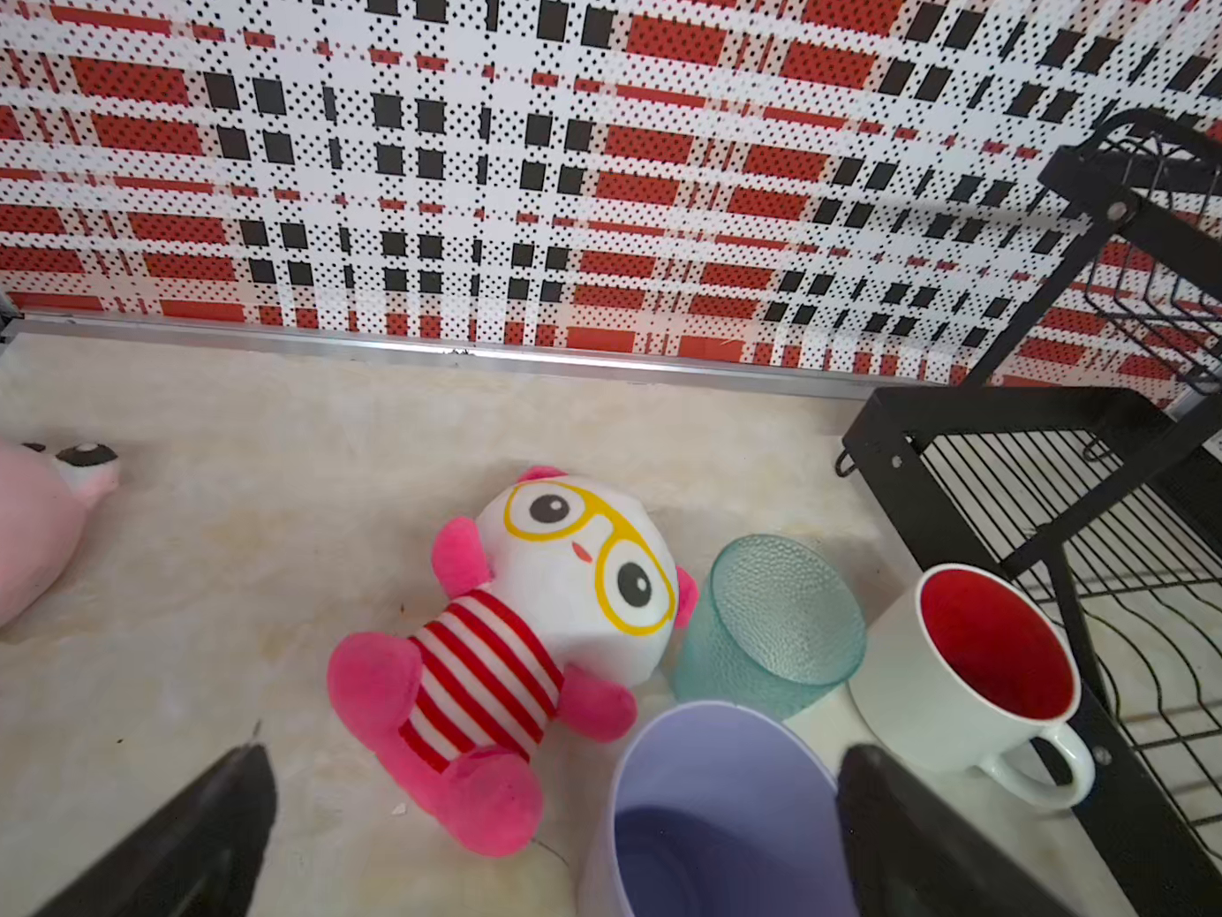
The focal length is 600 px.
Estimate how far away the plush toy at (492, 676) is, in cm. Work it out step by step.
True size ≈ 17.5 cm
Endpoints: (398, 782), (643, 510)
Size in pixels = √((643 - 398)² + (782 - 510)²) = 366 px
Distance = focal length · true size / size in pixels = 600 · 17.5 / 366 = 28.7 cm
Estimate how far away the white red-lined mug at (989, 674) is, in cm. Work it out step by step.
True size ≈ 9.9 cm
Endpoints: (959, 769), (1018, 589)
Size in pixels = √((1018 - 959)² + (769 - 589)²) = 189 px
Distance = focal length · true size / size in pixels = 600 · 9.9 / 189 = 31.4 cm
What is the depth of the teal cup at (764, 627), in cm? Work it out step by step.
True size ≈ 7.8 cm
Endpoints: (697, 608), (863, 657)
Size in pixels = √((863 - 697)² + (657 - 608)²) = 173 px
Distance = focal length · true size / size in pixels = 600 · 7.8 / 173 = 27.1 cm
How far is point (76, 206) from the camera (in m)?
0.45
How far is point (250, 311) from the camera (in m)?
0.53
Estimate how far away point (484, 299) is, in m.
0.55
